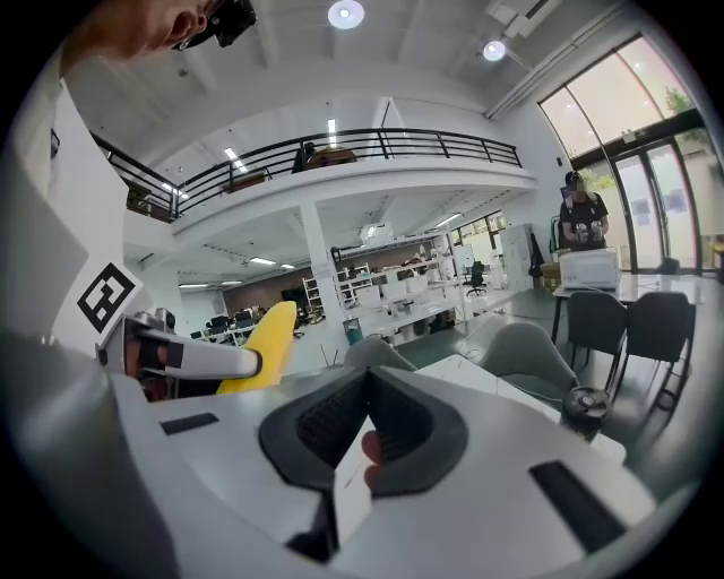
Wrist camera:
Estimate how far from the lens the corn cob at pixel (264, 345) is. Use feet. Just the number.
0.5
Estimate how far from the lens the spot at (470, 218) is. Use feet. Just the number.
17.2
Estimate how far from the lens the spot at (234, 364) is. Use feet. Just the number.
0.3
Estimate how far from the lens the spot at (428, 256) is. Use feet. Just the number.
10.1
